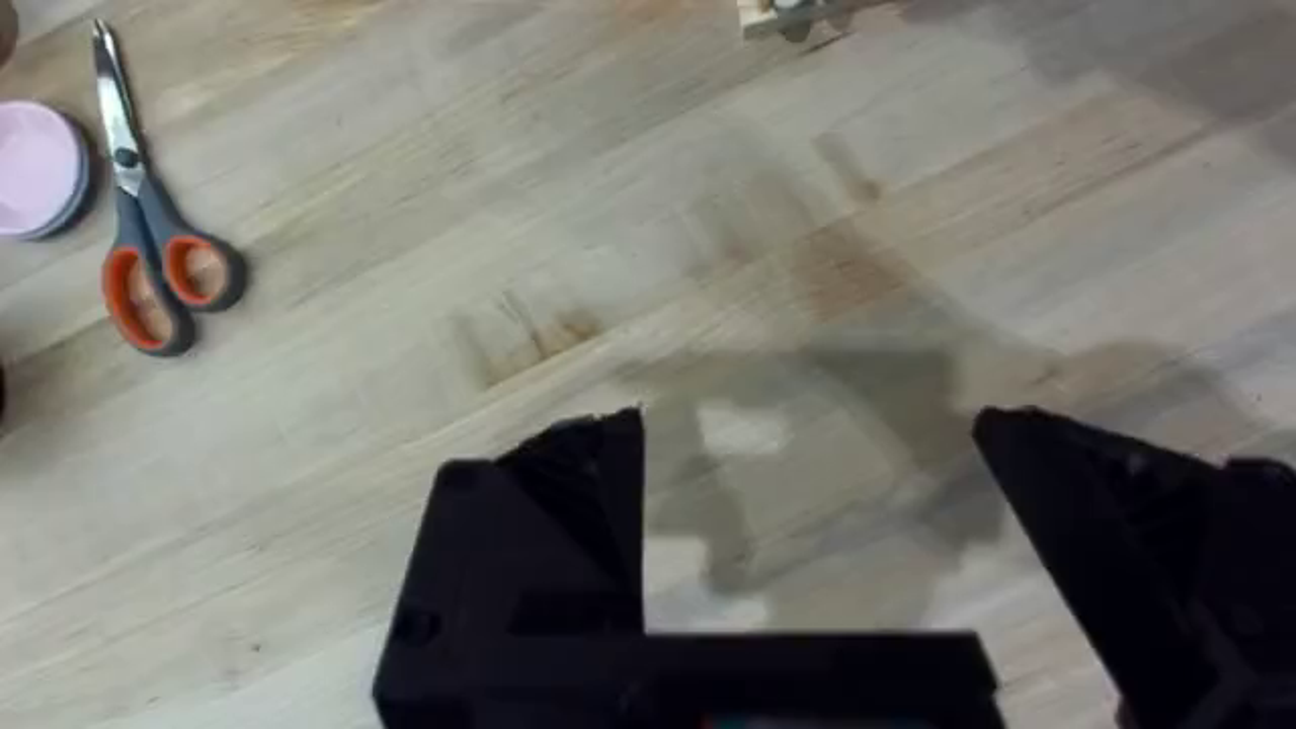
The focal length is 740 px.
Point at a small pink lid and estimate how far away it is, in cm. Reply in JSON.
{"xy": [41, 167], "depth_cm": 43.2}
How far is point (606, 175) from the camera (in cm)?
40.9
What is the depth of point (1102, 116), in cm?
38.2
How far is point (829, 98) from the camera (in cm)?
39.9
